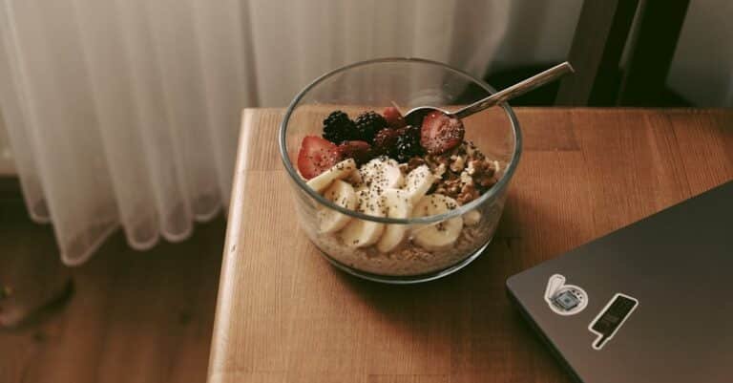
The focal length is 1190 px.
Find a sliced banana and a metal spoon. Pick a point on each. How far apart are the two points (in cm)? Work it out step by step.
Sliced banana: at (394, 210), depth: about 77.2 cm
Metal spoon: at (494, 97), depth: about 83.1 cm
Offset across the image: about 10.6 cm
Depth offset = 83.1 - 77.2 = 5.9 cm
Straight-line distance = sqrt(offset across the image^2 + depth offset^2) = sqrt(10.6^2 + 5.9^2) = 12.1 cm
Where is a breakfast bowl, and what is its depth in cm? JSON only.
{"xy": [397, 169], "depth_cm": 80.2}
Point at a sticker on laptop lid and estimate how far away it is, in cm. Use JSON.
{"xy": [612, 318], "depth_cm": 76.5}
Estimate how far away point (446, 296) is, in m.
0.802
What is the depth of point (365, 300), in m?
0.799
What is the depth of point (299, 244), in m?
0.828
